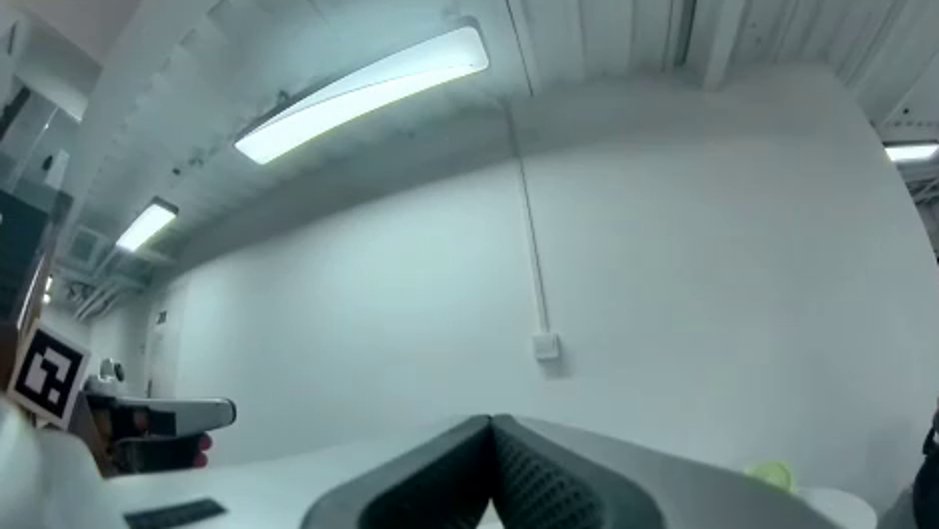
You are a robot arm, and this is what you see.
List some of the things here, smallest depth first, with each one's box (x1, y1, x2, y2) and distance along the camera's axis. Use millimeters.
- fluorescent ceiling light: [236, 26, 489, 164], 909 mm
- white wall socket: [533, 333, 561, 363], 1052 mm

